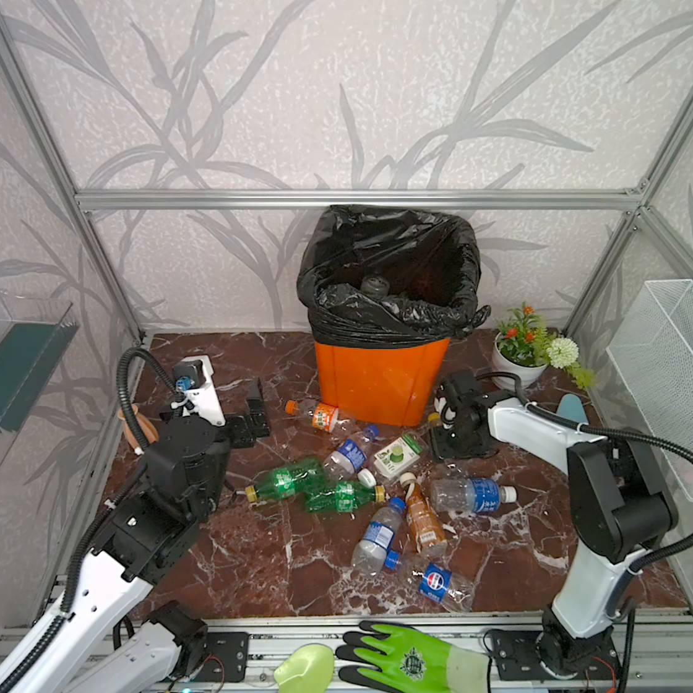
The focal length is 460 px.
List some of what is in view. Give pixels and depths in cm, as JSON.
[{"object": "amber tea bottle", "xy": [419, 510], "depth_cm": 85.9}, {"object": "black bin liner bag", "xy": [379, 278], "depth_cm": 103.8}, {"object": "orange cap bottle near bin", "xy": [327, 418], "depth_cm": 99.2}]
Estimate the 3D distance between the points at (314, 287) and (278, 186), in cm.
34.0
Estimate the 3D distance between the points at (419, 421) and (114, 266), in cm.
80.8
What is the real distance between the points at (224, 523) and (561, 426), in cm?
63.9
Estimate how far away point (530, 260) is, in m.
1.113
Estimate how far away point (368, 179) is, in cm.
95.2
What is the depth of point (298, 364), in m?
1.163
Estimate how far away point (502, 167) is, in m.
0.931
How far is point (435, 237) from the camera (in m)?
0.925
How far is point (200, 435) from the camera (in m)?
0.484
